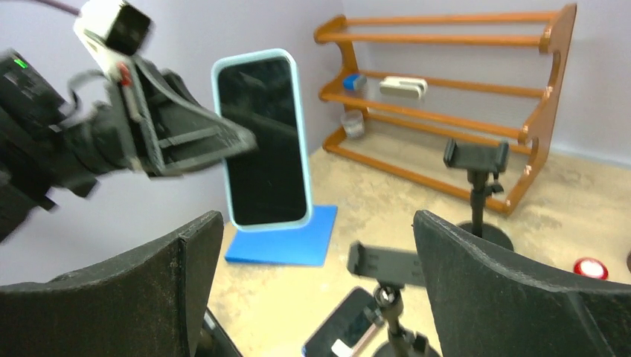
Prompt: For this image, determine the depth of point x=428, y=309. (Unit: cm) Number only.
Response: 51.2

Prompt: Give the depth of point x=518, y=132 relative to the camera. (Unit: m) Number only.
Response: 0.517

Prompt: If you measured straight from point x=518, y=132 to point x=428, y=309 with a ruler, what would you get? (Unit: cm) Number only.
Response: 31.8

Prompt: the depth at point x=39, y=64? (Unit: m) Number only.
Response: 0.503

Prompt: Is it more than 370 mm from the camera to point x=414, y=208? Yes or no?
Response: Yes.

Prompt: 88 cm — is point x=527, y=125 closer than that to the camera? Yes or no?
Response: Yes.

